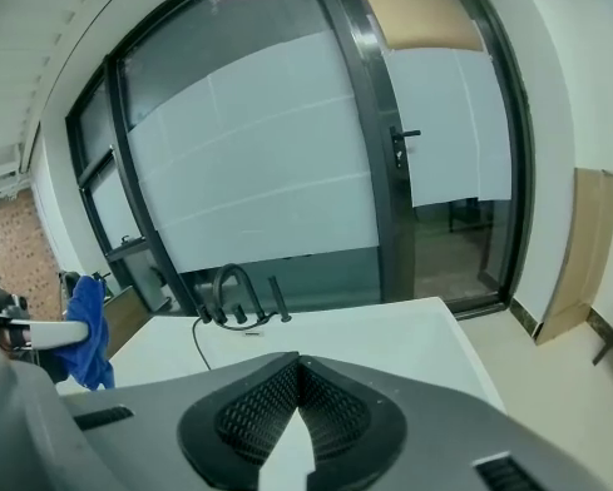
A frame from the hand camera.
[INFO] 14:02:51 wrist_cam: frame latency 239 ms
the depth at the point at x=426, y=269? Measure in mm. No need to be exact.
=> 1038
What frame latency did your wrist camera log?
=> The logged frame latency was 239 ms.
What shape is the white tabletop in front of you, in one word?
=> Rectangular
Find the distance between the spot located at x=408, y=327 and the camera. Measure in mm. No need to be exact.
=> 555
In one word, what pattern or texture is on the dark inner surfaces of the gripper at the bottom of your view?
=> Mesh
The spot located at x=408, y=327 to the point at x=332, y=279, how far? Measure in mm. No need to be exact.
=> 627
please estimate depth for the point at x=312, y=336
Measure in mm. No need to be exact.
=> 635
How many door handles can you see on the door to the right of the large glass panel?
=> There is one door handle on it.
